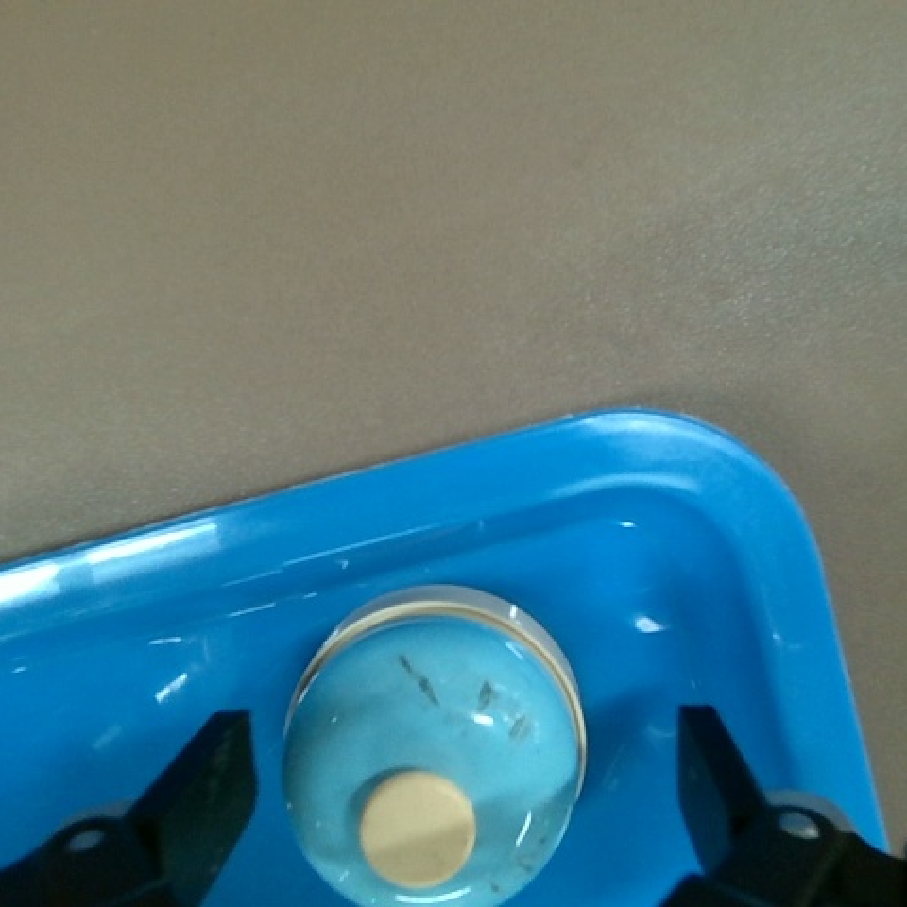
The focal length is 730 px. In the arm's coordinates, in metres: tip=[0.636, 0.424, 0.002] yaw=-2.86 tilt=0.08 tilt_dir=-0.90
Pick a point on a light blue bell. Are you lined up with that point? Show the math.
Light blue bell: at (443, 745)
Spot straight below the gripper: (464, 722)
Gap right in the picture ≈ -0.001 m
Gap up in the picture ≈ 0.011 m (measured parallel to the ground, though from here the point appears below the landing spot)
Picture right, in the arm's axes = (cos(yaw), sin(yaw)) = (cos(-2.86), sin(-2.86)) = (-0.961, -0.278)
Picture up, in the arm's axes = (-sin(yaw), cos(yaw)) = (0.278, -0.961)
Move = gap right × picture right + gap up × picture up = -0.001 × (-0.961, -0.278) + 0.011 × (0.278, -0.961) = (0.004, -0.010) m
Target = tip + move = (0.636, 0.424) + (0.004, -0.010) = (0.640, 0.414) m
Distance to move = √(0.004² + (-0.010)²) = 0.011 m
Lined up (within 0.02 m)? 0.011 < 0.02, so yes
